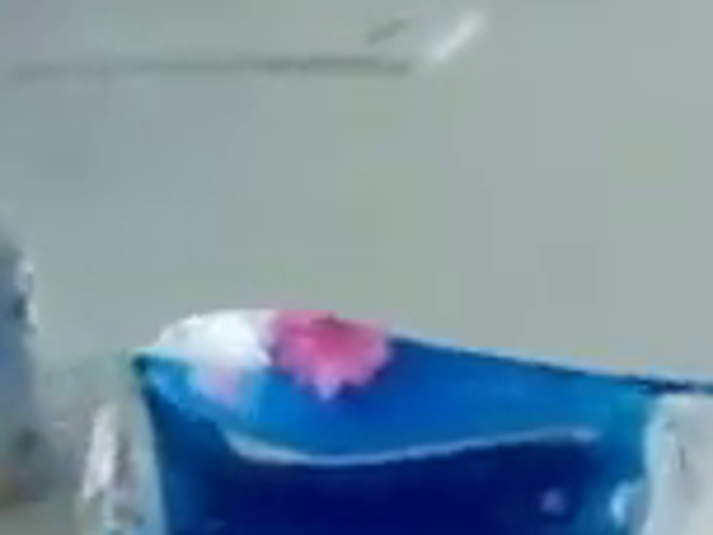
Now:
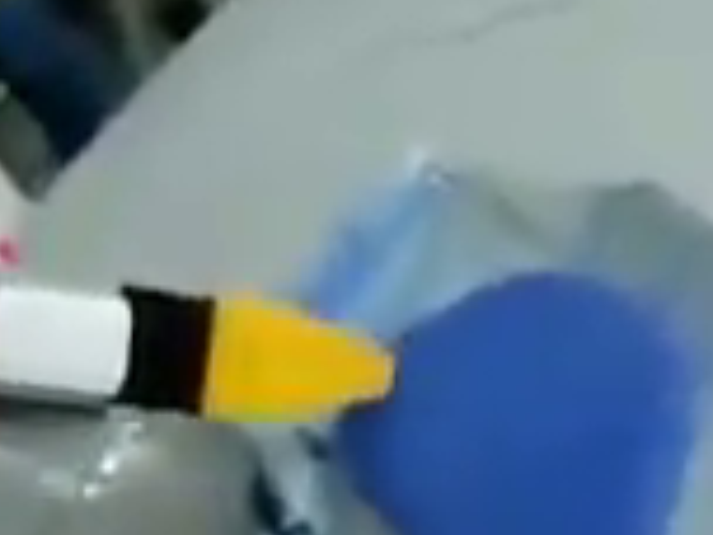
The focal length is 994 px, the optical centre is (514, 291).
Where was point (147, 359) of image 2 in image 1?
moved
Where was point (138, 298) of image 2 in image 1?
moved
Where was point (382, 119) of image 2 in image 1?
out of view
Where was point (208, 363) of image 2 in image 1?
moved
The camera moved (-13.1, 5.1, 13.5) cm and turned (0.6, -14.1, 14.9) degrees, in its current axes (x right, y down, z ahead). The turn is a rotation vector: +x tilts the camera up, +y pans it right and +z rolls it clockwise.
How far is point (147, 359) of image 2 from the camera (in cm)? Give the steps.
Same point in image 1: it moved, so can't triangulate
Depth by eye ≈ 19.2 cm
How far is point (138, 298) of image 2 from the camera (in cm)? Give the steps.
Same point in image 1: it moved, so can't triangulate
Depth by eye ≈ 19.4 cm
